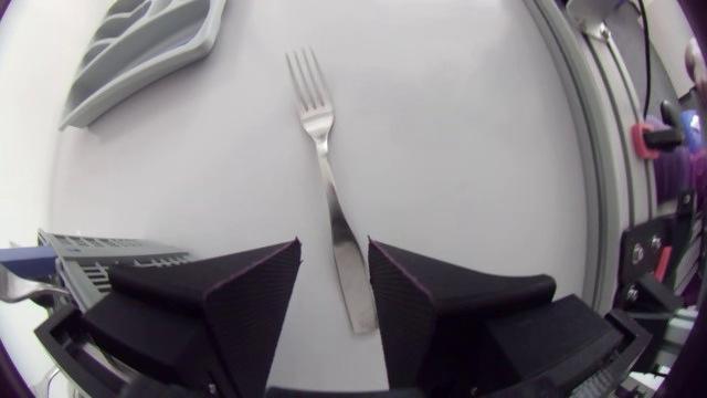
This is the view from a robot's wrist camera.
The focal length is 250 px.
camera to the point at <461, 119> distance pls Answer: 0.153 meters
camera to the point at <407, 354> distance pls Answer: 0.050 meters
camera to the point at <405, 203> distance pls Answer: 0.151 meters
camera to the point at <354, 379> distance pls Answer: 0.136 meters
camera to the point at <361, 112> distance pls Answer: 0.165 meters
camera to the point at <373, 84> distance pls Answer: 0.166 meters
